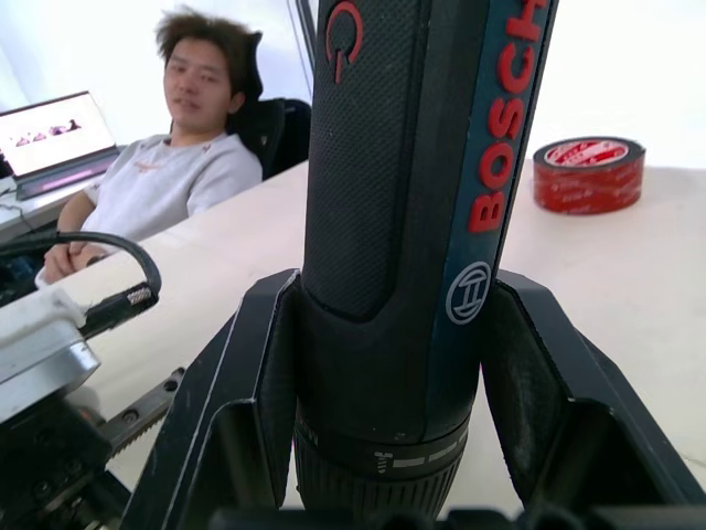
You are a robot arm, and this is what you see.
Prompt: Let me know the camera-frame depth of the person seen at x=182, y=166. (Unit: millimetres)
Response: 956 millimetres

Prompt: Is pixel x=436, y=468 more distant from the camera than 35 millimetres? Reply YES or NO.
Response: YES

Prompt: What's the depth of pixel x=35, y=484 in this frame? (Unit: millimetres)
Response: 139 millimetres

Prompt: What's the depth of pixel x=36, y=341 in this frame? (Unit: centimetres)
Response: 11.2 centimetres

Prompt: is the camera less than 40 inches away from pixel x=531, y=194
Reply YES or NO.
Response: YES

